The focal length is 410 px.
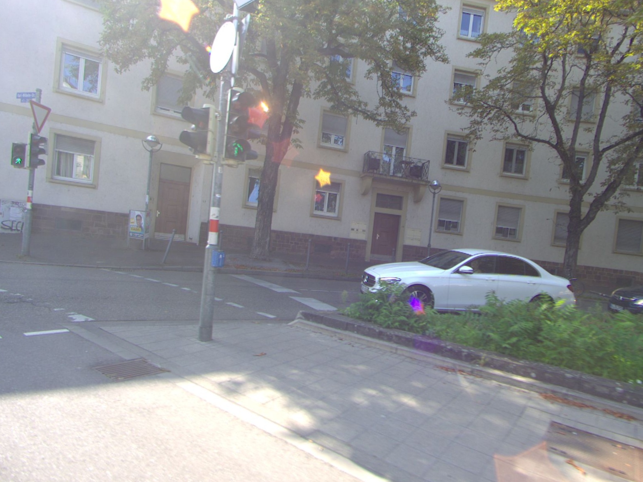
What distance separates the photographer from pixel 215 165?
518 centimetres

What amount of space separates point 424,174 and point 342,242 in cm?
507

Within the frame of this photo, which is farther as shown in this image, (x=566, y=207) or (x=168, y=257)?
(x=566, y=207)

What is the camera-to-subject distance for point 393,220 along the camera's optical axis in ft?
64.4

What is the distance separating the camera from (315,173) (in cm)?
1852

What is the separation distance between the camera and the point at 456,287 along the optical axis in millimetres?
8039

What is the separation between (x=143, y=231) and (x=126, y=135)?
4.31 m

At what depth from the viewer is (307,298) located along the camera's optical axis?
869 centimetres

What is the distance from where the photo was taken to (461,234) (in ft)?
64.3

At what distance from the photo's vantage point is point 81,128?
15.3 m

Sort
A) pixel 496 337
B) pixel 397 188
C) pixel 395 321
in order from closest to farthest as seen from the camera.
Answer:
pixel 496 337
pixel 395 321
pixel 397 188

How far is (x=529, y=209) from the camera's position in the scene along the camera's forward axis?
1957 centimetres

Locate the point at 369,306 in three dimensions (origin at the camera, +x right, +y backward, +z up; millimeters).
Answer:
(737, -6198, -976)

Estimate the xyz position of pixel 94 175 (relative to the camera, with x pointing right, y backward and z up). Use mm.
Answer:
(-8246, -15533, 2276)

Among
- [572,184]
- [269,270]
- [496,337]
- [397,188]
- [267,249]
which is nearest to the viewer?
[496,337]

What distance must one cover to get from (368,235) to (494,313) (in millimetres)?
13954

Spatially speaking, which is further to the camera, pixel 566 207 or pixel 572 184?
pixel 566 207

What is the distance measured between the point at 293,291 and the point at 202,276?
107 inches

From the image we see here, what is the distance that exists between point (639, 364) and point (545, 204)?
1716cm

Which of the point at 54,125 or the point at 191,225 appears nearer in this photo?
the point at 54,125

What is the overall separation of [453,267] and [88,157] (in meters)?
14.1

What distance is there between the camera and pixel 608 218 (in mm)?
19108

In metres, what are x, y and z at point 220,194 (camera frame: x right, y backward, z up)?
(-4.19, -17.39, 1.86)
